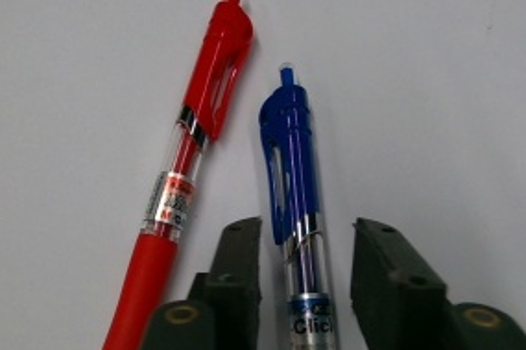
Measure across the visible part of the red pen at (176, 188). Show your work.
Actual span ≈ 1.1 cm
Edge pixels: (155, 181), (190, 193)
Apparent span = √((190 - 155)² + (193 - 181)²) = 37 px
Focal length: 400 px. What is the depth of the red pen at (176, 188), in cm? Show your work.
Distance from the camera = focal length × actual span / apparent span = 400 × 1.1 / 37 = 11.9 cm
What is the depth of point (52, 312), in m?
0.118
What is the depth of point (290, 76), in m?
0.130
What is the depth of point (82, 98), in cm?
14.0
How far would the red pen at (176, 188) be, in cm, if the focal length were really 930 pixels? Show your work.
Distance from the camera = focal length × actual span / apparent span = 930 × 1.1 / 37 = 27.6 cm
